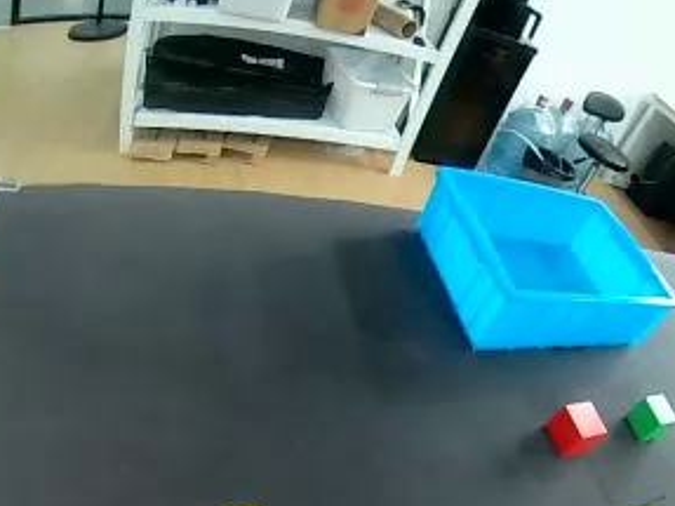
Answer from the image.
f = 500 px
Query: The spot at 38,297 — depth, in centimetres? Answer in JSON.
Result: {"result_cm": 31.1}
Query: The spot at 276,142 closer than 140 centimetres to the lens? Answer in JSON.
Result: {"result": false}
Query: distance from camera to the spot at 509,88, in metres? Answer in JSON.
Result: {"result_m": 2.020}
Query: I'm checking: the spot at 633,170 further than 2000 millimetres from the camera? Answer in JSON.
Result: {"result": true}
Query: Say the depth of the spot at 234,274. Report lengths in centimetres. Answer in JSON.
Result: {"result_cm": 38.4}
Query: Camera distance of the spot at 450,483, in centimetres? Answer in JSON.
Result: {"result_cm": 28.5}
